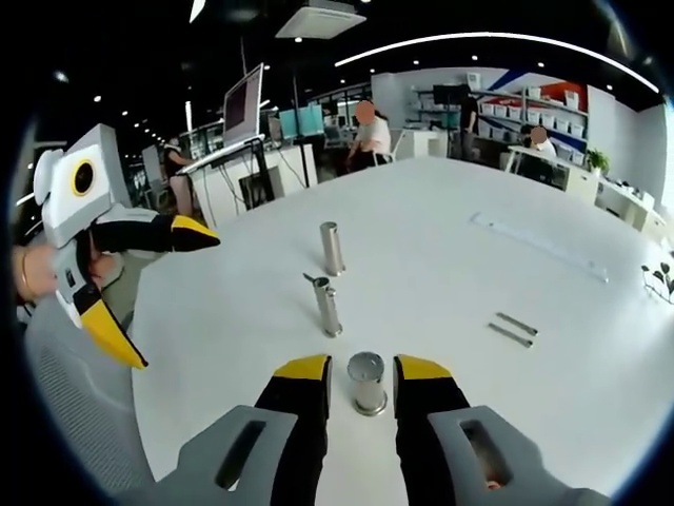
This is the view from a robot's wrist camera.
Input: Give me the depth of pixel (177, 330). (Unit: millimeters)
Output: 205 millimeters.
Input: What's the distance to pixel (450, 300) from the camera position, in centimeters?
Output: 22.0 centimeters.
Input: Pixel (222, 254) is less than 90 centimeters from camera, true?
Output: Yes.
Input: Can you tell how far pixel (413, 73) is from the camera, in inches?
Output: 162.0 inches.
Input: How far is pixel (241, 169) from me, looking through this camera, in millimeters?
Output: 1642 millimeters.
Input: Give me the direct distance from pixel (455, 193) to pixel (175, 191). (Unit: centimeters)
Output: 371.6 centimeters.
